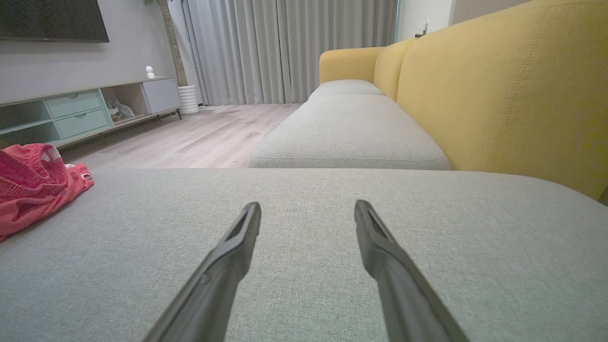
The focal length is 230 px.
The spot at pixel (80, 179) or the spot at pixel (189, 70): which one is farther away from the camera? spot at pixel (189, 70)
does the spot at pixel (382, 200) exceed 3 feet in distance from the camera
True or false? False
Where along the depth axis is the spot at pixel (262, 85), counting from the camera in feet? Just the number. 11.7
